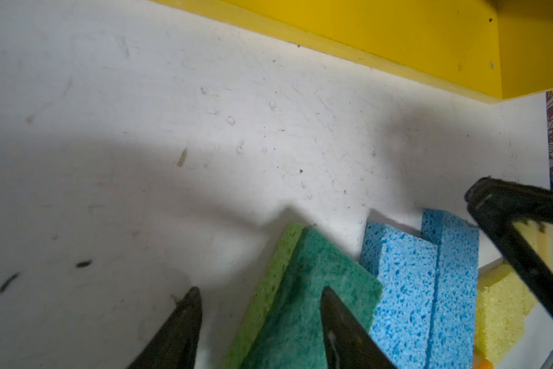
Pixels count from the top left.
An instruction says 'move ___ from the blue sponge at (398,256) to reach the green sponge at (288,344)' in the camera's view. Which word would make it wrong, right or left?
right
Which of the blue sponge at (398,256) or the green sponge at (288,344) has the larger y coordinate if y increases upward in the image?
the blue sponge
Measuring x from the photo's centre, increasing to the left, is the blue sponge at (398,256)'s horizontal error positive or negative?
negative
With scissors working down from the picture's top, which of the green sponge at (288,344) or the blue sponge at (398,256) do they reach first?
the blue sponge
